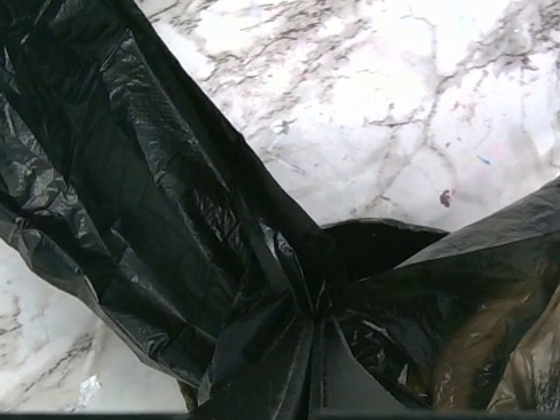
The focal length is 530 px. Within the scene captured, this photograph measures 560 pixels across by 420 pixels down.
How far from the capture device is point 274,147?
254 mm

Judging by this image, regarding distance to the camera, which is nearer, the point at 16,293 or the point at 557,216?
the point at 557,216

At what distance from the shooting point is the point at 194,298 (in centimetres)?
17.0

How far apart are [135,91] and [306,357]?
10.8 centimetres

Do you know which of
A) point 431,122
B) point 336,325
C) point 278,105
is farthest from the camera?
point 431,122

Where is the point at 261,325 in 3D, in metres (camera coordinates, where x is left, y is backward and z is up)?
(0.005, -0.148, -0.033)

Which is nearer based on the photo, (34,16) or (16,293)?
(34,16)

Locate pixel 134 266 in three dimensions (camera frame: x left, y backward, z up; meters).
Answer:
(0.048, -0.178, -0.019)

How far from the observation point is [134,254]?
0.179 m

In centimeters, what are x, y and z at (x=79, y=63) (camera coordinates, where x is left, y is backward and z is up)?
(6.6, -18.6, 4.8)

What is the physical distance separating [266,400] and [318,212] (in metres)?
0.182

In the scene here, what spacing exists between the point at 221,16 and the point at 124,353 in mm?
153

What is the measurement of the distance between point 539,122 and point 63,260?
0.922 ft

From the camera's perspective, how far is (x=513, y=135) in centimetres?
31.0

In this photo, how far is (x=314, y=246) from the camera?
146 mm

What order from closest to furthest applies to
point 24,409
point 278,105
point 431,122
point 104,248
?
point 104,248
point 24,409
point 278,105
point 431,122

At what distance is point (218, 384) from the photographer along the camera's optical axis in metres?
0.153

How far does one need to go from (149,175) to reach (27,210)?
0.155 ft

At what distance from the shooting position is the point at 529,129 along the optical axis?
1.036ft

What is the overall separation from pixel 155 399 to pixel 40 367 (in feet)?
0.158

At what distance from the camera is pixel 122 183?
0.590ft

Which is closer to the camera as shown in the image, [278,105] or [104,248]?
[104,248]

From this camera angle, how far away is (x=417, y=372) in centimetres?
16.0
